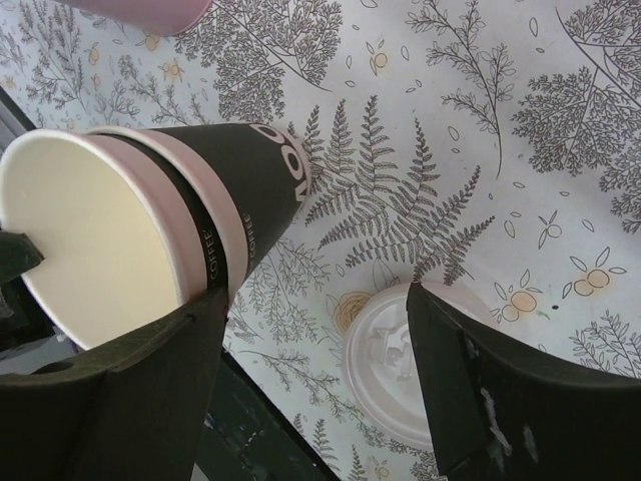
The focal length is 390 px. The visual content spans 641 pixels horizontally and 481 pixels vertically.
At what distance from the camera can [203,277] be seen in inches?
5.33

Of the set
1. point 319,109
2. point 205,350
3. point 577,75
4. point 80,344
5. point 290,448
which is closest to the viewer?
point 205,350

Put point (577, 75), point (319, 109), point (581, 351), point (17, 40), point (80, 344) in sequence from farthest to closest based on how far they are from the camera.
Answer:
1. point (17, 40)
2. point (319, 109)
3. point (581, 351)
4. point (577, 75)
5. point (80, 344)

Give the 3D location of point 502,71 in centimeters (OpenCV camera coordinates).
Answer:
(9.1, -8.7, 19.6)

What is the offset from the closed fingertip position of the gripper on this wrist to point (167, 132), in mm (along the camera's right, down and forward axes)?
(-58, -63, 3)

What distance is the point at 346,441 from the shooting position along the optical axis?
290 millimetres

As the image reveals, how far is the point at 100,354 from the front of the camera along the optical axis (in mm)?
83

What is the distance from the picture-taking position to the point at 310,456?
31.4 centimetres

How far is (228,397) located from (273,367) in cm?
6.8

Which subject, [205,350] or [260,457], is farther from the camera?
[260,457]

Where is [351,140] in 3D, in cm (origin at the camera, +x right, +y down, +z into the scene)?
(1.8, -6.3, 23.9)

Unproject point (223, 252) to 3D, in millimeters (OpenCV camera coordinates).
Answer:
(-35, 3, 144)

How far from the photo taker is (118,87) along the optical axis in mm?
317

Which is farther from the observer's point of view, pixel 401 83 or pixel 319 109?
pixel 319 109

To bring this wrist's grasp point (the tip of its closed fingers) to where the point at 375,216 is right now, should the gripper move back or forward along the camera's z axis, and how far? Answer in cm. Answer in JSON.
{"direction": "forward", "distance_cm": 9.4}

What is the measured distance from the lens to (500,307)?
0.725 feet

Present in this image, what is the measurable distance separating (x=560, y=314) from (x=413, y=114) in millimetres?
134

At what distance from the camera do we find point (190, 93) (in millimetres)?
285

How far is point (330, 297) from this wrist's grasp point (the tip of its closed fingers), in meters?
0.122

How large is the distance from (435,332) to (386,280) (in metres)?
0.133

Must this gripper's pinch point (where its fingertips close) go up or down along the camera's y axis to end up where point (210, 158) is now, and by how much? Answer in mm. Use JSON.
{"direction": "up", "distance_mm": 52}

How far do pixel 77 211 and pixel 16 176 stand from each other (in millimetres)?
25

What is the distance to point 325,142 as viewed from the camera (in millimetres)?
247

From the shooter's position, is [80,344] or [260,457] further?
[260,457]

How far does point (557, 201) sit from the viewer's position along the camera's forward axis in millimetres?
198

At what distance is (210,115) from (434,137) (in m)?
0.159

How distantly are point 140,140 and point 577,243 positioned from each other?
205 millimetres
